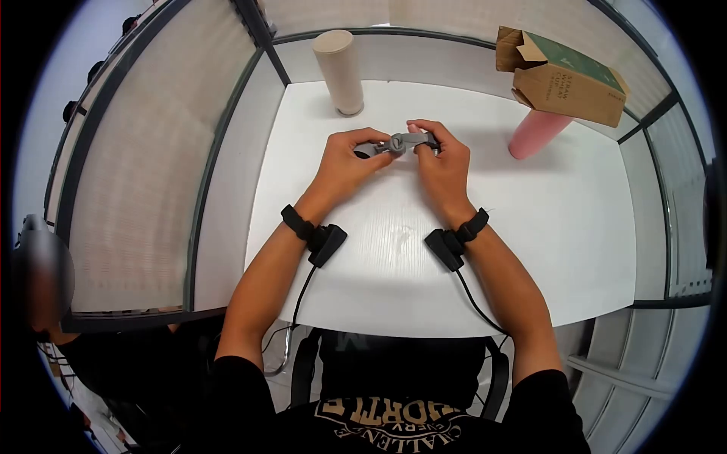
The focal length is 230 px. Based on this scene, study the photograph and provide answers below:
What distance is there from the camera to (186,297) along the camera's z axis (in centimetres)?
22.6

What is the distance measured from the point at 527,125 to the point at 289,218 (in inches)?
15.78

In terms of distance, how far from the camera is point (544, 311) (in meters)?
0.258

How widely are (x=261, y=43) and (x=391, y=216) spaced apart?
40.8 centimetres

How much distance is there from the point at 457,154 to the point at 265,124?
0.372 metres

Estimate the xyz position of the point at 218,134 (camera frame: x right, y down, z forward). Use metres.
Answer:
(-0.219, -0.120, 0.273)

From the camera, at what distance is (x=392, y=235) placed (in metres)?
0.367

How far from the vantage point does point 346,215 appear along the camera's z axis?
37.5cm

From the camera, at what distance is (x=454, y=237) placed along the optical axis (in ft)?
1.043

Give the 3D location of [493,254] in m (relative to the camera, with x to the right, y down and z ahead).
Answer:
(0.174, 0.052, 0.288)

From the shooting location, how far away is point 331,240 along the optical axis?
1.114 feet

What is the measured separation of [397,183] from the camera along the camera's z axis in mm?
389

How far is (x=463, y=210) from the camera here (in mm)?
310

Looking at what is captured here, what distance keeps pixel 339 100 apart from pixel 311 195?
0.574ft

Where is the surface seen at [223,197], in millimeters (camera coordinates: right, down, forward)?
(-266, -36, 367)

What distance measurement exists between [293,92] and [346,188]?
281 mm

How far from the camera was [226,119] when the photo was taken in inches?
11.04
